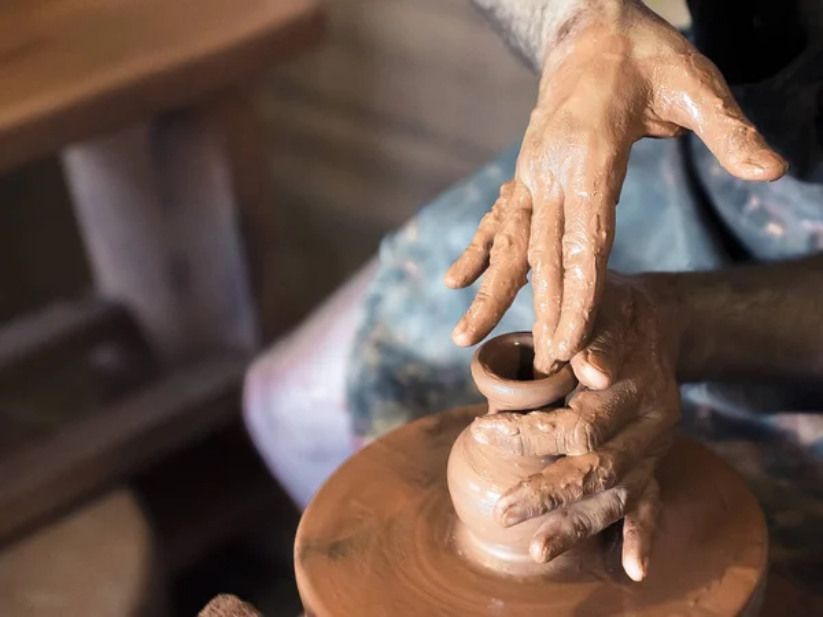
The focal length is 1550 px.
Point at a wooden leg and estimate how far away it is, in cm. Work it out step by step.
Pixel: (177, 224)
Opposite edges: (161, 117), (194, 353)
Size in the image = sqrt((194 - 161)^2 + (353 - 117)^2) = 238 px
True size ≈ 19.2 cm
Distance = focal length * true size / size in the image = 1550 * 19.2 / 238 = 125.0 cm
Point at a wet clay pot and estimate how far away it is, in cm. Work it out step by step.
Pixel: (499, 466)
Opposite edges: (494, 568), (516, 332)
Size in the image = sqrt((516 - 494)^2 + (568 - 332)^2) = 237 px
True size ≈ 10.4 cm
Distance = focal length * true size / size in the image = 1550 * 10.4 / 237 = 68.0 cm
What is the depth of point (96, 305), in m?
1.35
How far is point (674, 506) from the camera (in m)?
0.70
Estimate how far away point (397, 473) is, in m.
0.74
